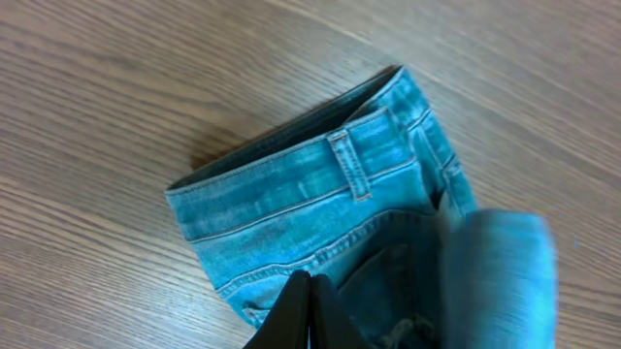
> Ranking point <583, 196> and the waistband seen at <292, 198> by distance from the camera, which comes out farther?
point <583, 196>
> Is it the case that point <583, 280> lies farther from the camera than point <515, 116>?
yes
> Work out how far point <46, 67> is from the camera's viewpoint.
223 mm
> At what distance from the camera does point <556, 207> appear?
289 mm
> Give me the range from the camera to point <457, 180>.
253 mm
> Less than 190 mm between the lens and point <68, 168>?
no
